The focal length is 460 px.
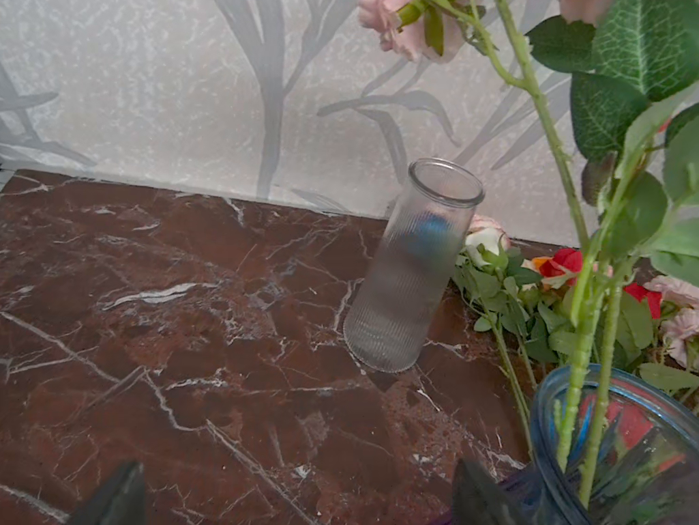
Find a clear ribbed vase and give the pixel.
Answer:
(413, 271)

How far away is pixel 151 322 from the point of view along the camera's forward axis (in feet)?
1.508

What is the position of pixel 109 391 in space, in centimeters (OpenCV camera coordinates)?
(-21.6, 10.7, 39.7)

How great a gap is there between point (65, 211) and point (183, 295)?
196 millimetres

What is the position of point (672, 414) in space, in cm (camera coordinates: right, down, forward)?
(15.5, 6.8, 25.1)

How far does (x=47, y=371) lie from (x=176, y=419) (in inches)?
4.90

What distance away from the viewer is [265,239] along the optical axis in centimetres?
59.8

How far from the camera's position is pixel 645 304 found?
64.4 cm

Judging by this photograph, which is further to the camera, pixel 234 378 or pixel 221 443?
pixel 234 378

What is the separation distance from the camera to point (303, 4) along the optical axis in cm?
53.3

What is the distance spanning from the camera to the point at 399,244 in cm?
43.0

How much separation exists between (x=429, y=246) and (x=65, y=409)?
0.340 metres

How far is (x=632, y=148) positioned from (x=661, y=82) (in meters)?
0.024

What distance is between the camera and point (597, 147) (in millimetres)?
200

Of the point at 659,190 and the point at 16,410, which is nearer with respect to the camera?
the point at 659,190

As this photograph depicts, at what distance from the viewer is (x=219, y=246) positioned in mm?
565

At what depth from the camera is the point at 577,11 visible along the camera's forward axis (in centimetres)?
19.8

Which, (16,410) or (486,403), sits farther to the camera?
(486,403)
